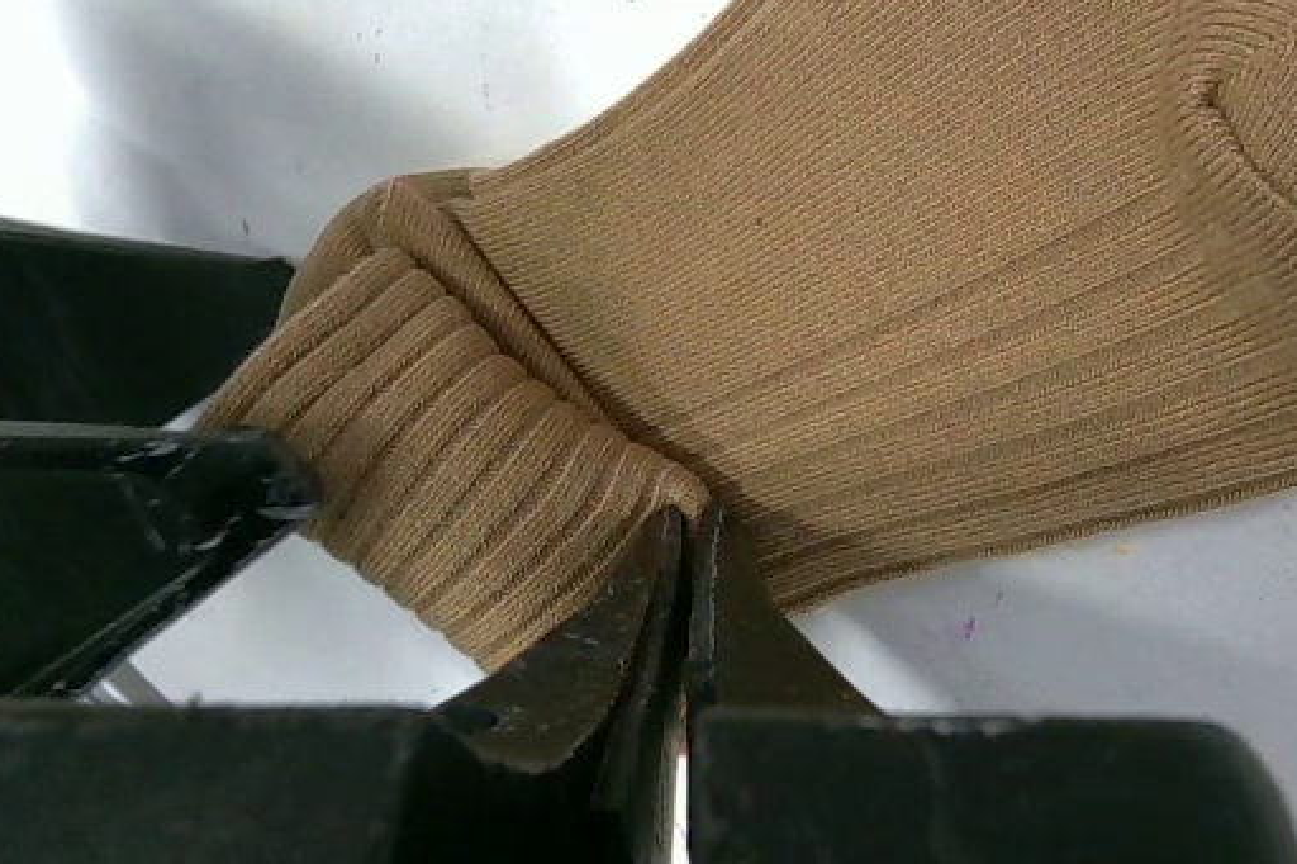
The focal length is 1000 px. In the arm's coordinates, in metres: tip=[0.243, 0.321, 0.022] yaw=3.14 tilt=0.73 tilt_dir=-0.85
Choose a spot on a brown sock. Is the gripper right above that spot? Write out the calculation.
Brown sock: at (1080, 201)
Going straight down, the gripper lands at: (720, 519)
Offset right in the image ~ 0.050 m
Offset up in the image ~ 0.052 m
Image right, in the arm's axes = (cos(yaw), sin(yaw)) = (cos(3.14), sin(3.14)) = (-1.000, 0.002)
Image up, in the arm's axes = (-sin(yaw), cos(yaw)) = (-0.002, -1.000)
Move = offset right * image right + offset up * image up = 0.050 * (-1.000, 0.002) + 0.052 * (-0.002, -1.000) = (-0.050, -0.052) m
Goal = tip + move = (0.243, 0.321) + (-0.050, -0.052) = (0.193, 0.269) m
Length of the move = sqrt((-0.050)**2 + (-0.052)**2) = 0.072 m
Lined up (within 0.02 m)? 0.072 >= 0.02, so no
